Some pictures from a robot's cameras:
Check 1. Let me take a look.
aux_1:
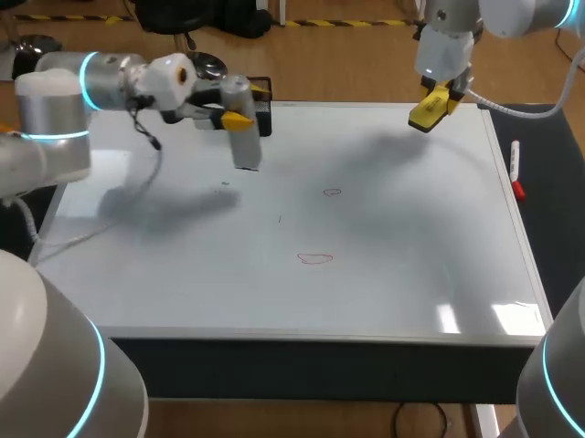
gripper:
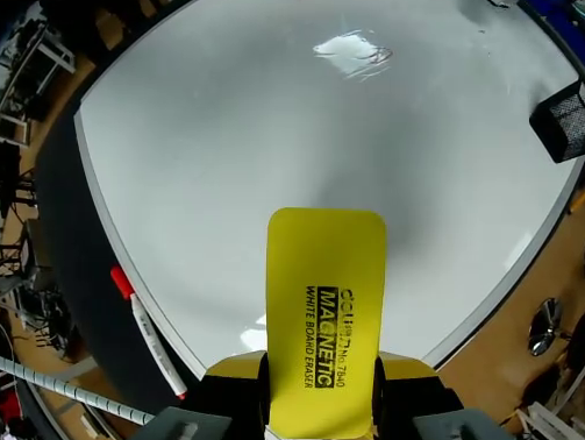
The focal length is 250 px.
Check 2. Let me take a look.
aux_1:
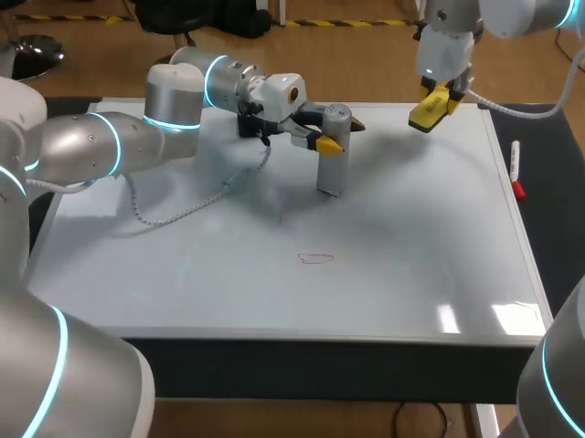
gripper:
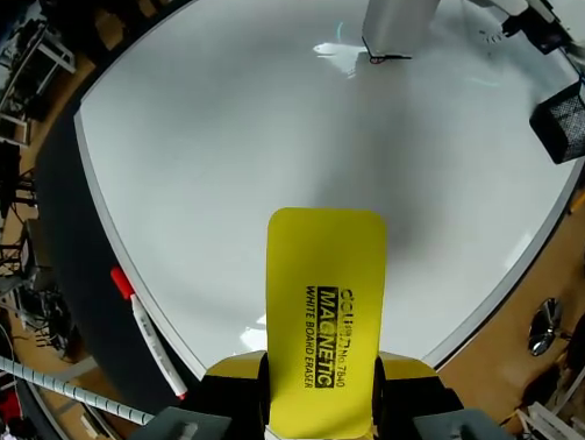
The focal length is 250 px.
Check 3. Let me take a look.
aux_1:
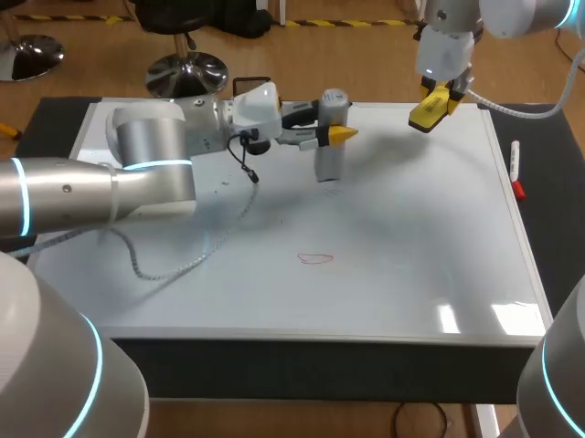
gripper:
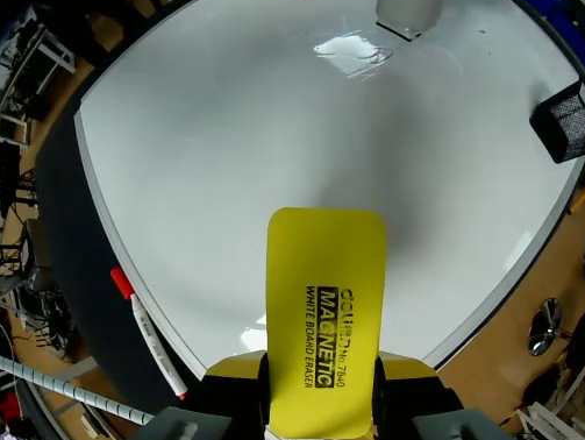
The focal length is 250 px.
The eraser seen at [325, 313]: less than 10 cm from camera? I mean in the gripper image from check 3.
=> Yes.
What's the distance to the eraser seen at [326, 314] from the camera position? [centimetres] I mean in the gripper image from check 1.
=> About 8.5 cm.
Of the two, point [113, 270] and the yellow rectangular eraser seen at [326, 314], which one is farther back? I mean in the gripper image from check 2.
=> The farther one is point [113, 270].
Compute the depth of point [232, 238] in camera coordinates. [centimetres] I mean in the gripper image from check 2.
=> 20.4 cm, roughly.
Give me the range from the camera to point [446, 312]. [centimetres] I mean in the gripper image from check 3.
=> Depth: 17.6 cm.
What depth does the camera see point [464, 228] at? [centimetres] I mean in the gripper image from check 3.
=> About 18.2 cm from the camera.
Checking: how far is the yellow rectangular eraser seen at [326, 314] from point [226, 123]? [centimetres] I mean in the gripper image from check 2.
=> They're about 19.8 cm apart.
